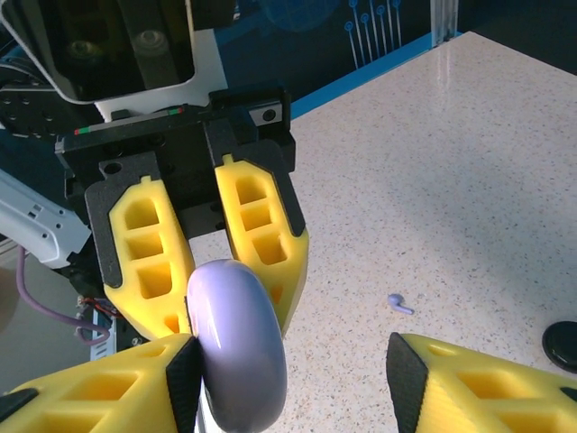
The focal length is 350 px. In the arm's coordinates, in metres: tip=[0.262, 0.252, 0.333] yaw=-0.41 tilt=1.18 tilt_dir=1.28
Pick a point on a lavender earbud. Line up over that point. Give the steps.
Lavender earbud: pixel (395, 299)
Spot straight below the gripper: (295, 351)
Error right in the picture ~ 0.034 m
Error up in the picture ~ 0.167 m
Picture right, in the arm's axes = (cos(yaw), sin(yaw)) = (cos(-0.41), sin(-0.41)) = (0.917, -0.399)
Picture up, in the arm's axes = (-sin(yaw), cos(yaw)) = (0.399, 0.917)
Move = error right * picture right + error up * picture up = 0.034 * (0.917, -0.399) + 0.167 * (0.399, 0.917) = (0.098, 0.140) m
Target = tip + move = (0.262, 0.252) + (0.098, 0.140) = (0.360, 0.392) m
Length of the move = sqrt(0.098**2 + 0.140**2) = 0.171 m
Lined up before moving (within 0.02 m)? 0.171 >= 0.02, so no
